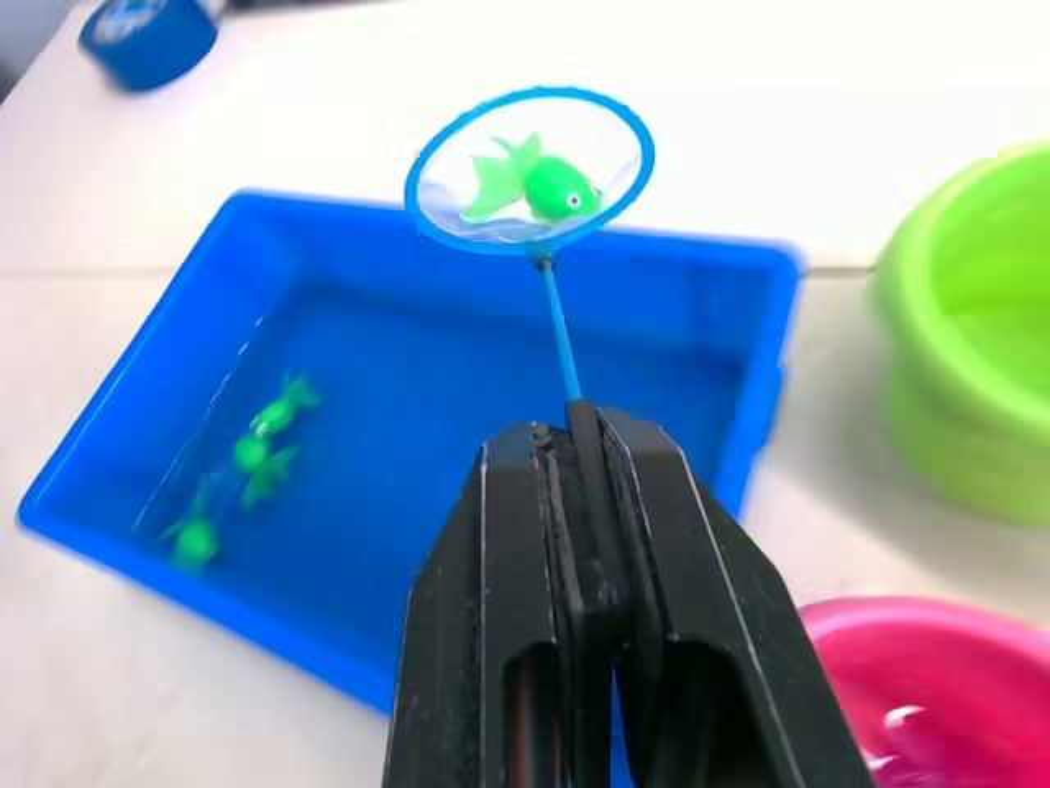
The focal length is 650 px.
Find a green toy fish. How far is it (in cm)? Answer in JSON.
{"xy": [555, 189], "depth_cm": 18.6}
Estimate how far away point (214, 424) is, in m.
0.34
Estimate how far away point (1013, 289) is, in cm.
23.3
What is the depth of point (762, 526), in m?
0.25
